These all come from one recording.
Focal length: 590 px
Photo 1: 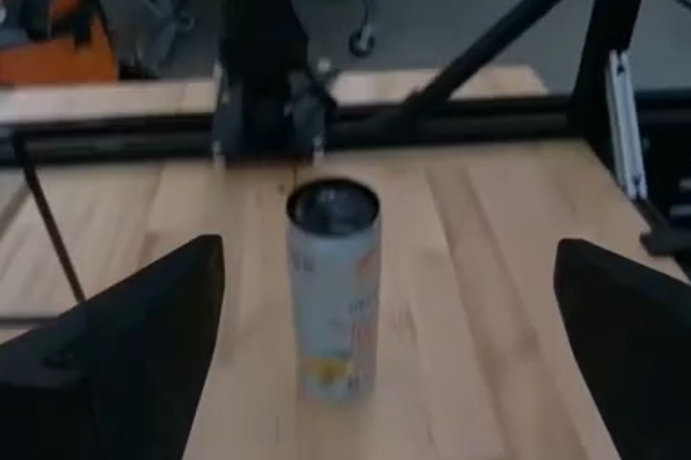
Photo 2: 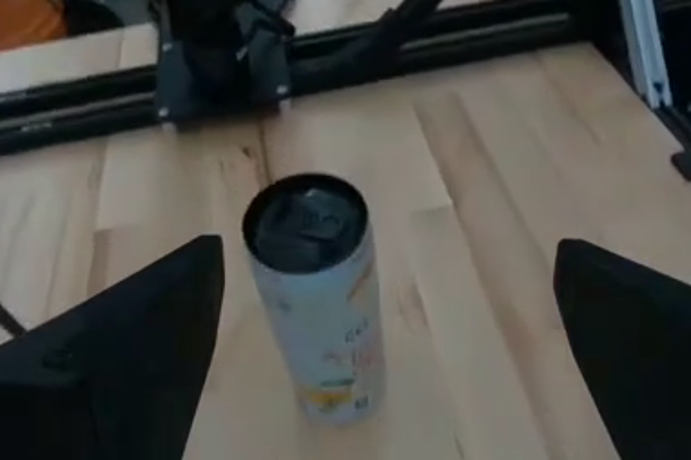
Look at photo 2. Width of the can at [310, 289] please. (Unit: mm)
51

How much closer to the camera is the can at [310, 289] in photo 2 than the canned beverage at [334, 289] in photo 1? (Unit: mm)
97

